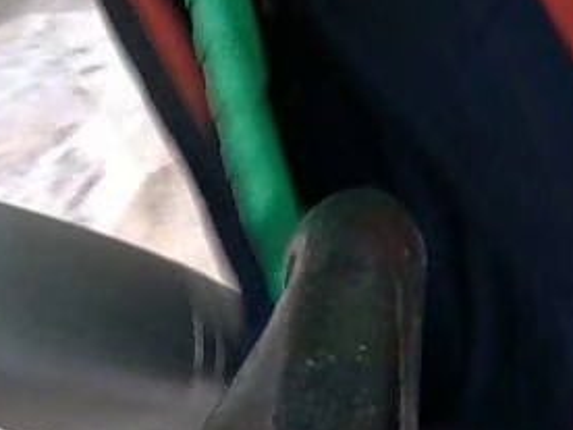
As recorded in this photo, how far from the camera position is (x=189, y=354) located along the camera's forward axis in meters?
0.37

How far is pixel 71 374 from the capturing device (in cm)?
33.7

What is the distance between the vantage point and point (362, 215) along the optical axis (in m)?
0.09

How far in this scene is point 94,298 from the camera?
343 millimetres

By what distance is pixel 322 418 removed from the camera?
2.38 inches

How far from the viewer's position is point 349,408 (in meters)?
0.06

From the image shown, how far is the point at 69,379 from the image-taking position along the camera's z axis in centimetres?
33.8

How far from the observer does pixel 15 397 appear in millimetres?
335
